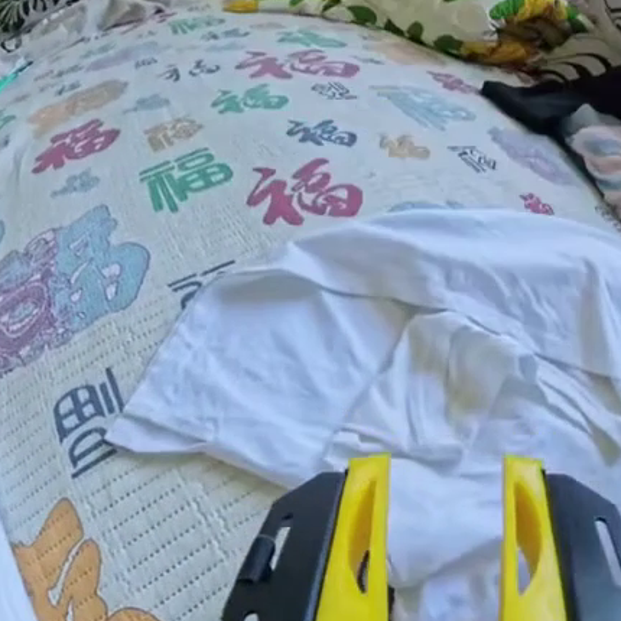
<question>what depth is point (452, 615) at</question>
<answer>Approximately 181 mm</answer>
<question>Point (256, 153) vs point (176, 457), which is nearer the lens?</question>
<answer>Point (176, 457)</answer>
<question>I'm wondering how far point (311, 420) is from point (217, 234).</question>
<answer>Approximately 204 mm</answer>
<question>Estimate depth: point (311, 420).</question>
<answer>Approximately 262 mm</answer>
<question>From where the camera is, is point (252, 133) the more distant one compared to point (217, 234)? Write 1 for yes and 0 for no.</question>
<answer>1</answer>
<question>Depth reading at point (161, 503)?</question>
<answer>Approximately 228 mm</answer>
